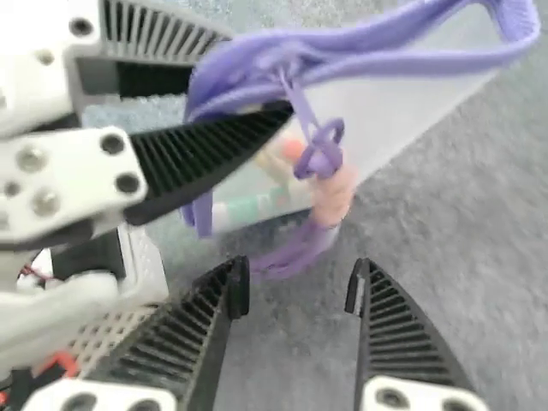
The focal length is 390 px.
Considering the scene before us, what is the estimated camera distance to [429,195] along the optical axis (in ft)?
1.109

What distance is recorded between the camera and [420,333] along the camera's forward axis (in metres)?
0.098

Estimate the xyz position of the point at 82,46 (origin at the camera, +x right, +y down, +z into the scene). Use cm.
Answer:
(-5.5, -4.4, 10.6)

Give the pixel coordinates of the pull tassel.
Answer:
[330,194]

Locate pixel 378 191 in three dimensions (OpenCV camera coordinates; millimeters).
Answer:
(84, -13, 337)

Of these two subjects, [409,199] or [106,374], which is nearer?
[106,374]

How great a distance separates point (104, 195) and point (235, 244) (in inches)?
8.78

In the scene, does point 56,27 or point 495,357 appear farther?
point 495,357

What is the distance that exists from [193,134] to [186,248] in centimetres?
21.0

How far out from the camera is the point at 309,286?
0.305 metres

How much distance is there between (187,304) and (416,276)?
24.6 cm

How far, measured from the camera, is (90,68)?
0.371 feet

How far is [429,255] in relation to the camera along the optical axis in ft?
1.043

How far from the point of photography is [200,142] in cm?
11.4

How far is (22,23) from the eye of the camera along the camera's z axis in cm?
9.9

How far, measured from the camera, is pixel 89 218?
0.097 meters

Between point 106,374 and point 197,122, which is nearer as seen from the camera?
point 106,374

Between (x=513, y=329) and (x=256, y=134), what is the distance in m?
0.282
